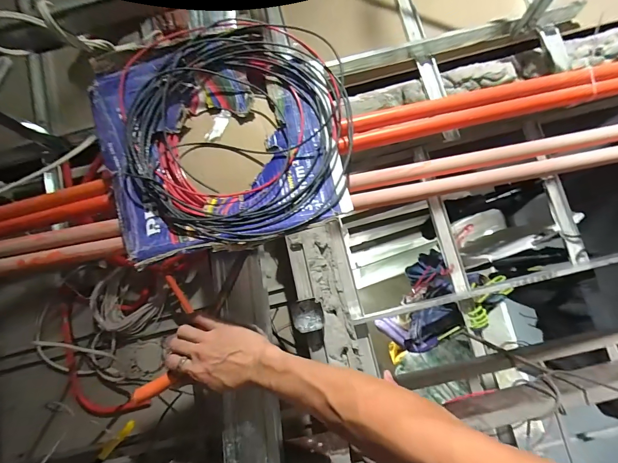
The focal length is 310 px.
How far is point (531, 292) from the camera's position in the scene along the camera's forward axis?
4.423ft

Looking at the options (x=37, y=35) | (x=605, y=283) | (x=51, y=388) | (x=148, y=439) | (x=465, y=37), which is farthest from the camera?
(x=605, y=283)

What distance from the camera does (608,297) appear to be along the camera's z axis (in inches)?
63.71

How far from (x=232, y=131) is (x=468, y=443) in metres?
0.468

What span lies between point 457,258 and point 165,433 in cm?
106.6

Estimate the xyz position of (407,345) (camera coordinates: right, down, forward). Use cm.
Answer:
(39.5, 45.8, 126.3)

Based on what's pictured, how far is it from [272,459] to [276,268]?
0.774m

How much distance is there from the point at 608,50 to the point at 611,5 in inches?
9.87

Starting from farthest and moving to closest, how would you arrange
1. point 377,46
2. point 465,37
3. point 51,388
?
1. point 51,388
2. point 377,46
3. point 465,37

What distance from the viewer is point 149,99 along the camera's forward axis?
0.461 meters

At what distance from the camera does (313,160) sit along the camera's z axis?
0.448 m

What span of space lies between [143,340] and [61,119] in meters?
0.937

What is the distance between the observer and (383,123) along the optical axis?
751 millimetres

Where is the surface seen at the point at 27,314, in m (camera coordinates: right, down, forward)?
(-1.062, 0.314, 1.183)

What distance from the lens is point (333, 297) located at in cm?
101.9

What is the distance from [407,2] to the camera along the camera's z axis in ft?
3.546

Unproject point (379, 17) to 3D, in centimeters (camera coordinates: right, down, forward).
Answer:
(23.9, -72.9, 106.8)

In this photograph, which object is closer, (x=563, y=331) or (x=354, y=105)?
(x=354, y=105)

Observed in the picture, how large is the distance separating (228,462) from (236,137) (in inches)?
18.79

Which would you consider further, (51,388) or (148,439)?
(51,388)

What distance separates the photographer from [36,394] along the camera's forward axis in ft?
4.063

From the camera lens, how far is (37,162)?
1.127m

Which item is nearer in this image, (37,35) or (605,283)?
(37,35)
